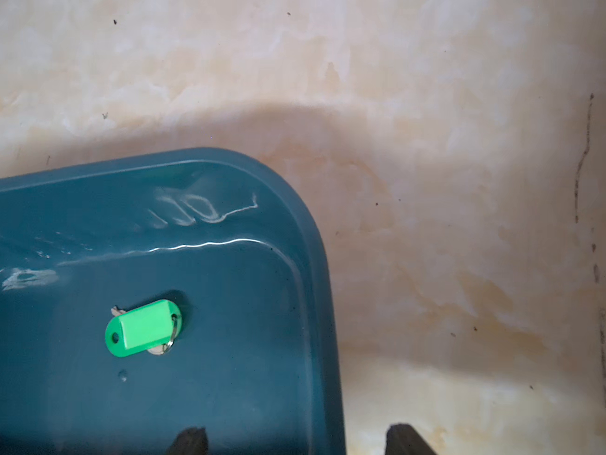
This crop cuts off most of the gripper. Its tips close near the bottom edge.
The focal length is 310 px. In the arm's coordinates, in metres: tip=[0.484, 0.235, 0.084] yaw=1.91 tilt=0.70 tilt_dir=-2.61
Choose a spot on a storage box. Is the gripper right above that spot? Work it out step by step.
Storage box: pixel (133, 164)
Going straight down, the gripper lands at: (314, 412)
Error right in the picture: about -0.064 m
Error up in the picture: about 0.093 m
Picture right, in the arm's axes = (cos(yaw), sin(yaw)) = (cos(1.91), sin(1.91)) = (-0.333, 0.943)
Picture up, in the arm's axes = (-sin(yaw), cos(yaw)) = (-0.943, -0.333)
Move = error right * picture right + error up * picture up = -0.064 * (-0.333, 0.943) + 0.093 * (-0.943, -0.333) = (-0.066, -0.091) m
New position = tip + move = (0.484, 0.235) + (-0.066, -0.091) = (0.418, 0.144) m
Length of the move = sqrt((-0.066)^2 + (-0.091)^2) = 0.112 m
Lined up (within 0.02 m)? 0.112 >= 0.02, so no
